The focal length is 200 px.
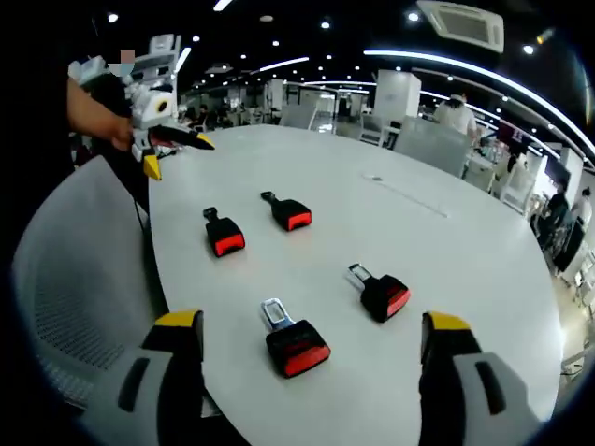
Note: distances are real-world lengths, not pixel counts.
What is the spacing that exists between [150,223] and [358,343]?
1.475 feet

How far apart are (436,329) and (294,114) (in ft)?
6.400

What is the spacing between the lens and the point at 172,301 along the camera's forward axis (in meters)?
0.204

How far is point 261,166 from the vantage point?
0.628 meters

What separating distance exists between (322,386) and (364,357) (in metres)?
0.054

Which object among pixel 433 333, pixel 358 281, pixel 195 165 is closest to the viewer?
pixel 433 333

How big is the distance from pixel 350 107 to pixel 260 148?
229.93 inches

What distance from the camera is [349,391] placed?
0.429 ft

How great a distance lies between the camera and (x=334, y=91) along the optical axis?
17.513ft

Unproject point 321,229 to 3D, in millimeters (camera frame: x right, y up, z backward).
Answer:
(42, -12, -347)

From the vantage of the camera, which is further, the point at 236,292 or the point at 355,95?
the point at 355,95

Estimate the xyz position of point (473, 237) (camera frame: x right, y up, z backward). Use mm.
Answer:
(441, -32, -347)

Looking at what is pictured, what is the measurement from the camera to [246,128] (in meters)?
1.553

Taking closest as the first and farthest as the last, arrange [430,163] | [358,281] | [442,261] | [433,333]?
[433,333] → [358,281] → [442,261] → [430,163]

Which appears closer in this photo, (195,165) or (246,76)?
(195,165)

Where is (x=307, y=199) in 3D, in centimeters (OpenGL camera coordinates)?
(2.2, 5.2, -44.0)

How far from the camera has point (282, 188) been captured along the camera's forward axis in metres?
0.485

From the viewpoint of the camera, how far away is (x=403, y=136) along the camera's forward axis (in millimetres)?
1016

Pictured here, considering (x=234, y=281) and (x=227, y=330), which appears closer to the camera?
(x=227, y=330)

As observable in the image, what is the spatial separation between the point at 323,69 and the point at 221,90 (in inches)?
140.72

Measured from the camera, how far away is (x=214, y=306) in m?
0.208

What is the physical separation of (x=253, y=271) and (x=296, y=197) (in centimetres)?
23.2

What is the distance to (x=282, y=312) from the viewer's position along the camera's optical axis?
207 mm
